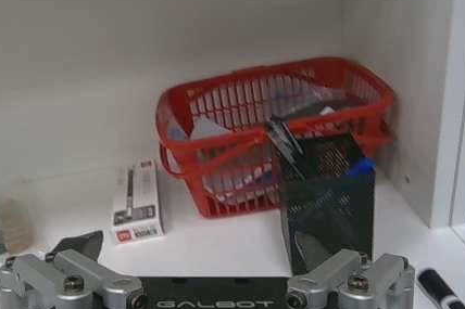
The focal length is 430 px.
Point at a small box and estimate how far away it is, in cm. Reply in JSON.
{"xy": [135, 202], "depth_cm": 51.3}
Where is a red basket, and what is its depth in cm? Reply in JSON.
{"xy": [226, 169], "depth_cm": 44.4}
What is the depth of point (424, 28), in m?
0.362
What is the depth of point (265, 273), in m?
0.404
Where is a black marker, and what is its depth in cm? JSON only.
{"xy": [435, 285], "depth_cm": 34.1}
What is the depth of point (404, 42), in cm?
40.0
